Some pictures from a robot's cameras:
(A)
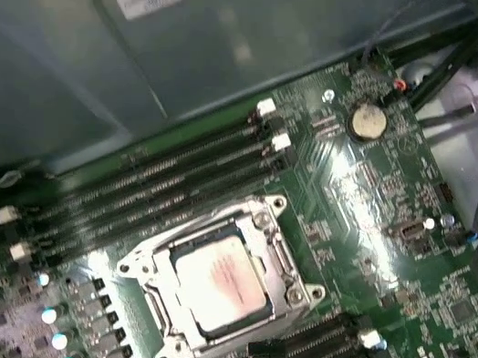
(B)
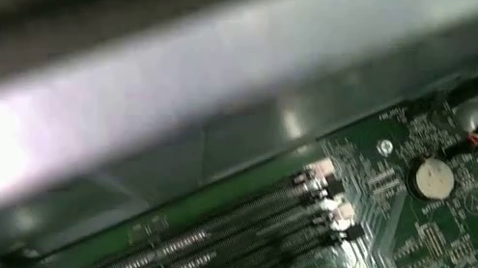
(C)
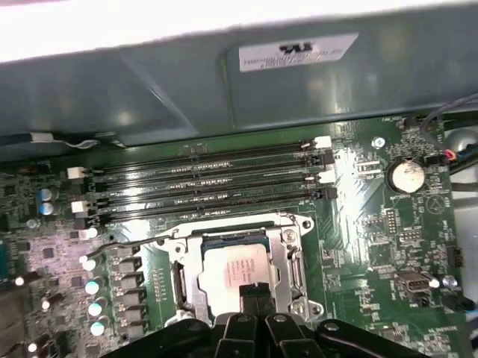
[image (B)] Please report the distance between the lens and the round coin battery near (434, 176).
Measured from the camera, the round coin battery near (434, 176) is 7.2 inches away.
